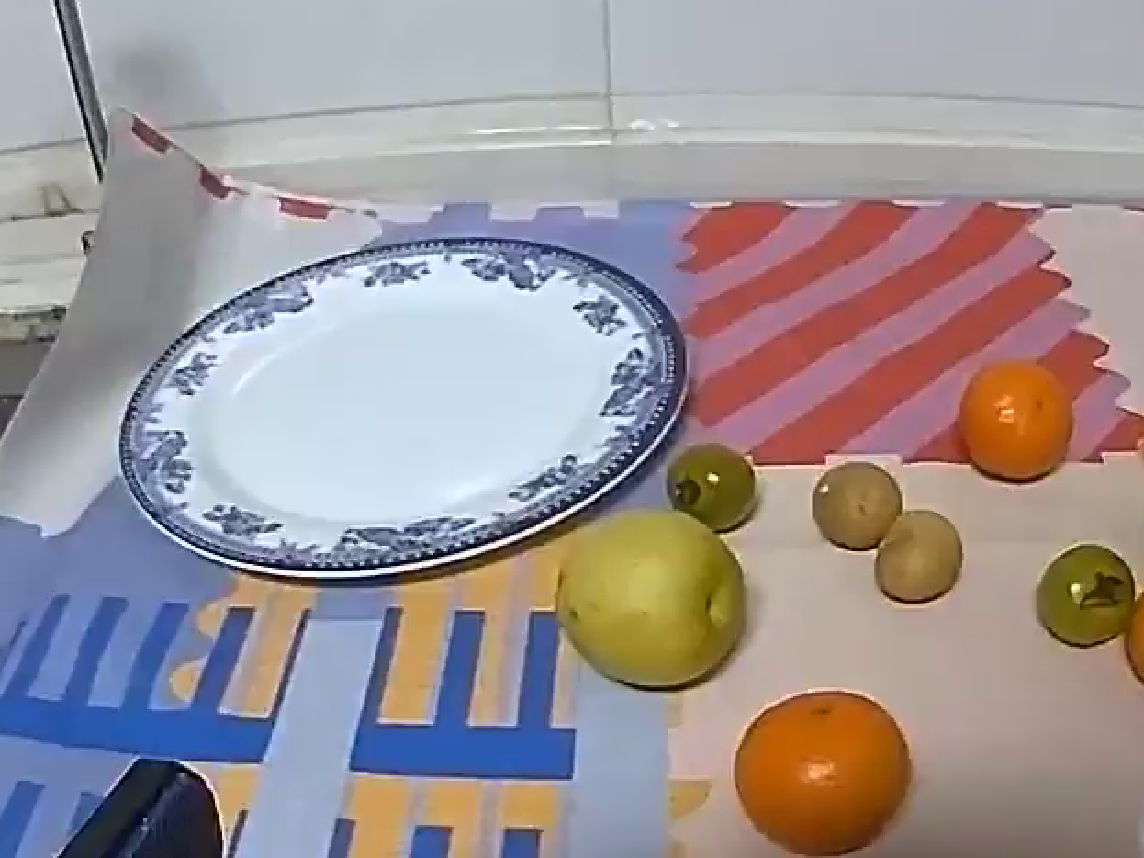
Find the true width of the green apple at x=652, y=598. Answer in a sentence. The real width of the green apple at x=652, y=598 is roughly 0.051 meters.
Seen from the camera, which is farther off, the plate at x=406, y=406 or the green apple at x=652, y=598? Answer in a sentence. Comparing the green apple at x=652, y=598 and the plate at x=406, y=406, the more distant object is the plate.
